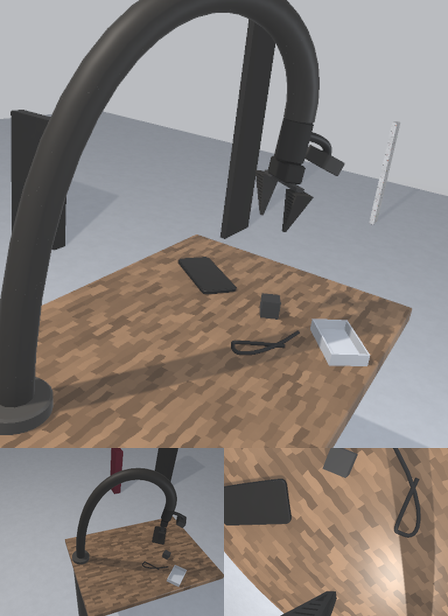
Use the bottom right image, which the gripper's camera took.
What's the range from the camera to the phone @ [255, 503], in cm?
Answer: ~31.3 cm
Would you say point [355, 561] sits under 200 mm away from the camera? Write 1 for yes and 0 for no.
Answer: 0
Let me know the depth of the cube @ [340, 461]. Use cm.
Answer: ~23.9 cm
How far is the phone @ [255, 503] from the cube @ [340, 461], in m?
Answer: ~0.160 m
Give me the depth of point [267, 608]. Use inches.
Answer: ~60.5 in
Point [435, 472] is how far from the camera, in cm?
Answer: ~24.6 cm
